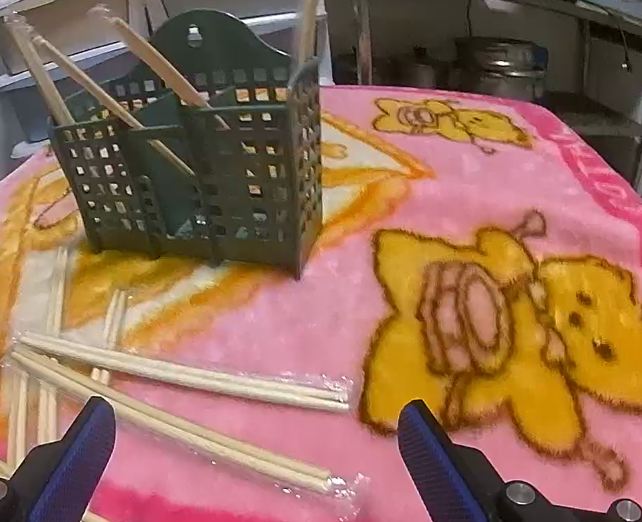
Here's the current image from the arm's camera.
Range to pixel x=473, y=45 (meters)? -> about 0.926m
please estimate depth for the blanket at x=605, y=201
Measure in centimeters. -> about 35.1cm
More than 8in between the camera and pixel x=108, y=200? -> yes
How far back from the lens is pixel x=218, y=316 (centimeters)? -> about 23.6cm
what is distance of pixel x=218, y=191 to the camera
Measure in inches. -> about 9.6in
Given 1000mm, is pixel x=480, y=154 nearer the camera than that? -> yes
